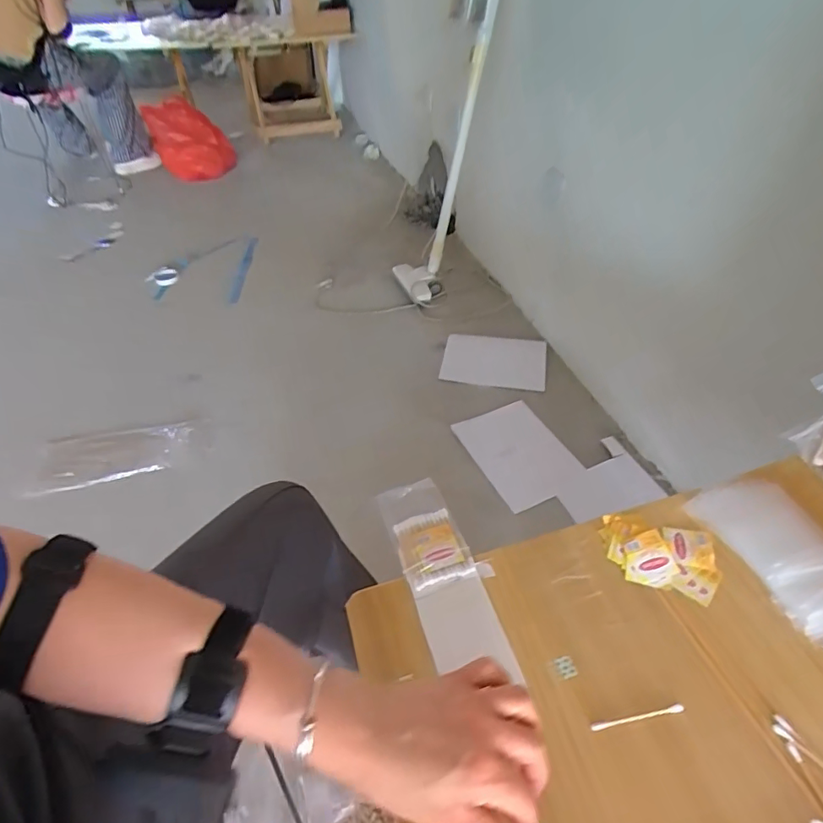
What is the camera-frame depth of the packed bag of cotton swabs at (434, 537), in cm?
50.2
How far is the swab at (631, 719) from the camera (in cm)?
38.3
